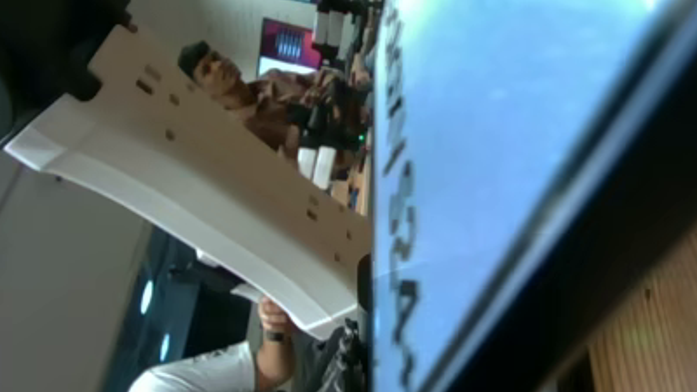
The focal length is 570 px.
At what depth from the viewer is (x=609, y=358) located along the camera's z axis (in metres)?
0.339

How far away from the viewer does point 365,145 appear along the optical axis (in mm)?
1845

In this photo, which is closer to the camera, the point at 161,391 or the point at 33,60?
the point at 33,60

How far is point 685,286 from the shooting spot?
0.281m

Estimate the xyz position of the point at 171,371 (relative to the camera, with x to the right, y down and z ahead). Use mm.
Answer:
(-370, 370, 1260)

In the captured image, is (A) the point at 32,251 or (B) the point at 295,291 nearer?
(B) the point at 295,291

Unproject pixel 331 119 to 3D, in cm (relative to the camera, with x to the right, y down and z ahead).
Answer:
(-5.1, -25.4, 186.1)

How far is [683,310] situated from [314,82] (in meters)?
1.934

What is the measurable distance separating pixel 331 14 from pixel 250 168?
94.83 inches

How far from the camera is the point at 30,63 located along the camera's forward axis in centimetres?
21.6

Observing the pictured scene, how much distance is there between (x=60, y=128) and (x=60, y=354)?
167.45 inches

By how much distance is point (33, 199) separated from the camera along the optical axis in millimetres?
4180

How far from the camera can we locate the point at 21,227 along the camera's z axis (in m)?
4.073

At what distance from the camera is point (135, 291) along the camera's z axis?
14.255 ft

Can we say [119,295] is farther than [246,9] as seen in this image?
Yes

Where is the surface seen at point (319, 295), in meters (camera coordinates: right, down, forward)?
(-0.014, 0.052, 0.306)

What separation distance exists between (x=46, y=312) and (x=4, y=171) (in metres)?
1.017

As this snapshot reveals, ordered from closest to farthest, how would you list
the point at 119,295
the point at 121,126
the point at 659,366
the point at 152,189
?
the point at 121,126 < the point at 152,189 < the point at 659,366 < the point at 119,295

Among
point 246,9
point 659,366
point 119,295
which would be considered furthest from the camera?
point 119,295

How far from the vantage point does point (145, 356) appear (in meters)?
4.188

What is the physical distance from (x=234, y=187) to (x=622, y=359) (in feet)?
0.795

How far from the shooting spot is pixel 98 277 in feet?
13.912

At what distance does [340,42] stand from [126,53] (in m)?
2.421
